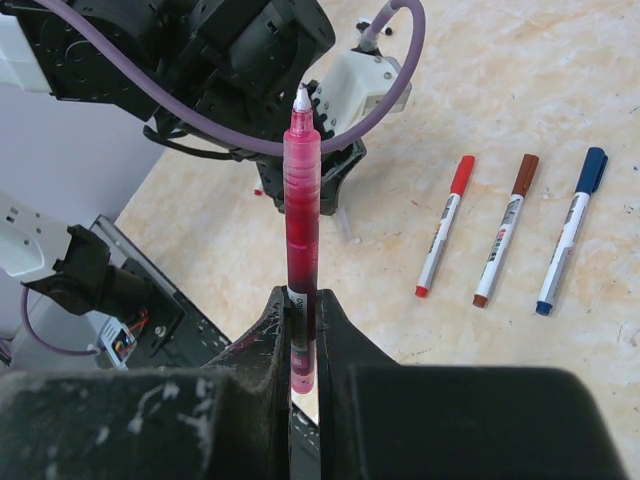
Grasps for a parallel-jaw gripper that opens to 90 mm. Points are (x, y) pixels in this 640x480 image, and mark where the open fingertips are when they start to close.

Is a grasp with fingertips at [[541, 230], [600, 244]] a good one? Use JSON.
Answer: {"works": true}

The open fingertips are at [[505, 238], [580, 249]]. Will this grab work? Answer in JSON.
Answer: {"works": false, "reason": "blocked"}

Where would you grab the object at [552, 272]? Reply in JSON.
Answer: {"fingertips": [[548, 227], [596, 235]]}

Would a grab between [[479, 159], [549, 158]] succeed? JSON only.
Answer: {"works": false, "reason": "off_balance"}

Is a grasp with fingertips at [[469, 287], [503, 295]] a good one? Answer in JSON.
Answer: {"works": false, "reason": "off_balance"}

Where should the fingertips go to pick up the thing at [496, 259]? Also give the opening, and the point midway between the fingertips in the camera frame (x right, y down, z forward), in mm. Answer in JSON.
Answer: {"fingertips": [[488, 227], [528, 234]], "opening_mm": 32, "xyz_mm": [155, -10, 322]}

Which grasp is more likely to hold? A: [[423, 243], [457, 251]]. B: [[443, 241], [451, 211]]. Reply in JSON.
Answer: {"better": "A", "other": "too_narrow"}

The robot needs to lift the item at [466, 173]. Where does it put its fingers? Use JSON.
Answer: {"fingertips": [[431, 223], [464, 228]]}

